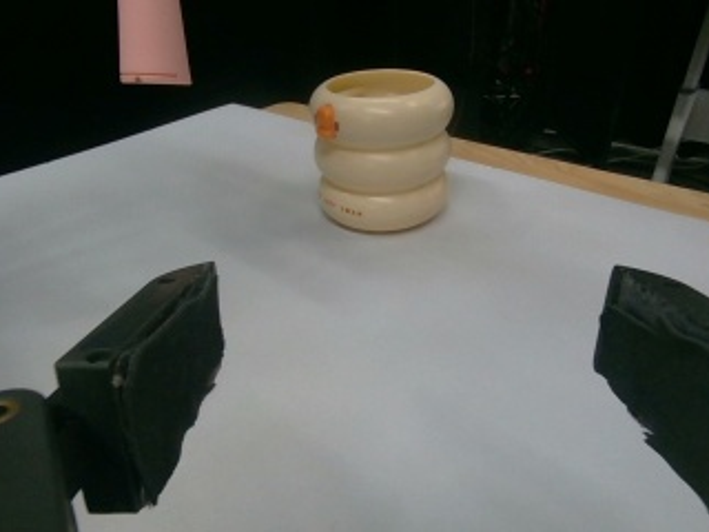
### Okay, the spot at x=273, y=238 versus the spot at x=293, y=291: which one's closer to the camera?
The spot at x=293, y=291 is nearer the lens.

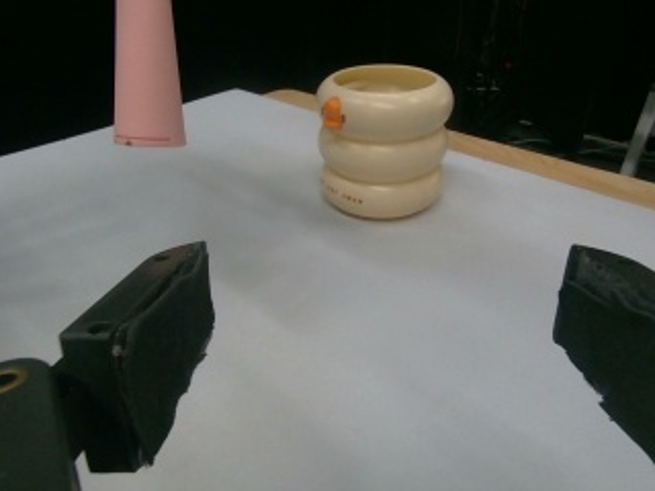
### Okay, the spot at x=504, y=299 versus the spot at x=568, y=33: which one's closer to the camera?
The spot at x=504, y=299 is nearer the lens.

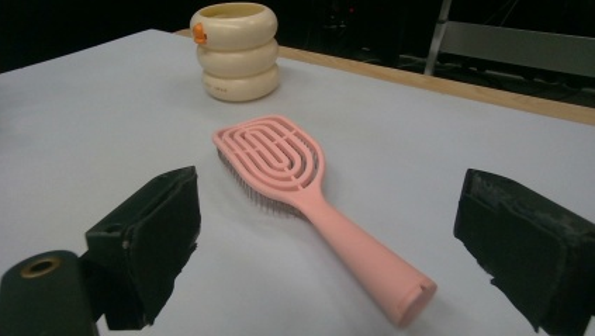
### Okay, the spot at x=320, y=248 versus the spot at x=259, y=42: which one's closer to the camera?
The spot at x=320, y=248 is nearer the lens.

